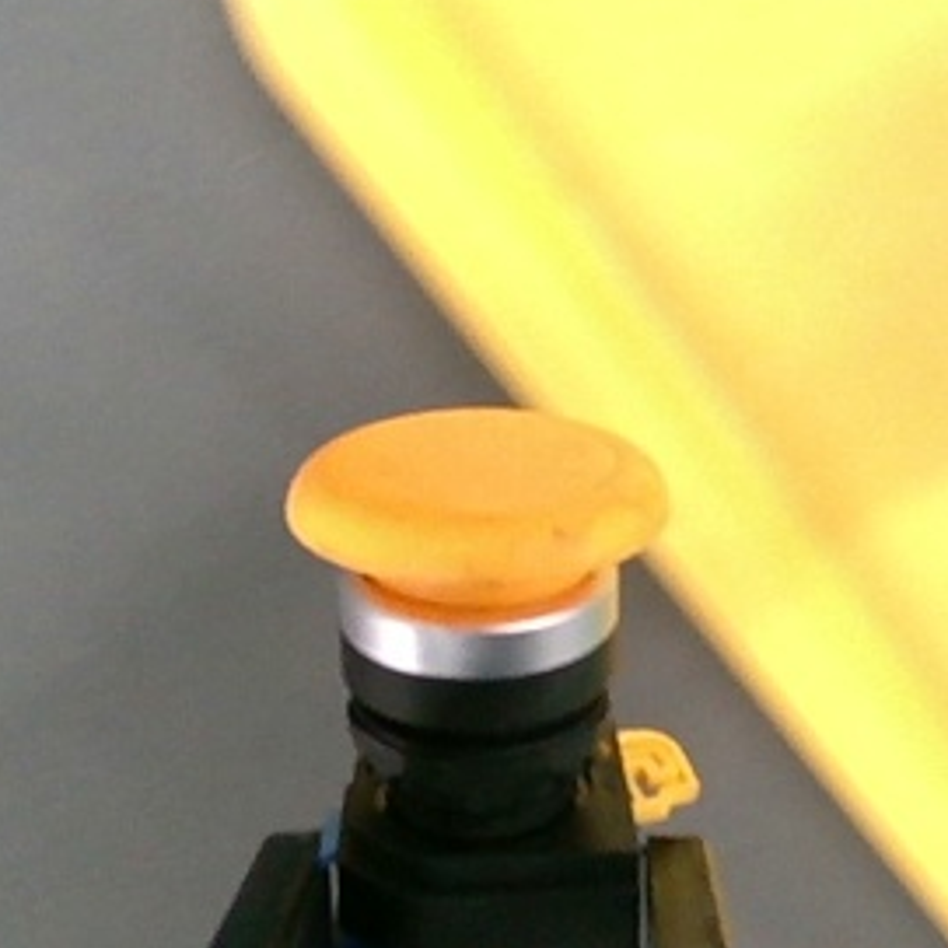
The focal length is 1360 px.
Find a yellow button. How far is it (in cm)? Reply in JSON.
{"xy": [470, 508], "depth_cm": 13.4}
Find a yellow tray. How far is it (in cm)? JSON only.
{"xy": [865, 36], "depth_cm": 24.9}
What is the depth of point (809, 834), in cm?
33.3
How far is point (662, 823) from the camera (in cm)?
32.4
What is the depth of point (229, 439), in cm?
27.7
